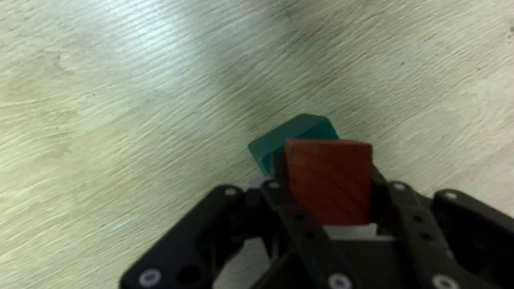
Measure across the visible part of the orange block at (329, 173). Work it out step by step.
True size ≈ 4.0 cm
Edges: (329, 140), (329, 224)
Size in pixels = 224 − 140 = 84 px
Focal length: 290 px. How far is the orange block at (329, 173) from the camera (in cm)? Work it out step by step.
Depth = focal length × true size / size in pixels = 290 × 4.0 / 84 = 13.8 cm
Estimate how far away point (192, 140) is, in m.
0.212
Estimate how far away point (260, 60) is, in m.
0.214
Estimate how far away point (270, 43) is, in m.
0.214
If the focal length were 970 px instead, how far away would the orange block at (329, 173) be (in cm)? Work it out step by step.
Depth = focal length × true size / size in pixels = 970 × 4.0 / 84 = 46.2 cm
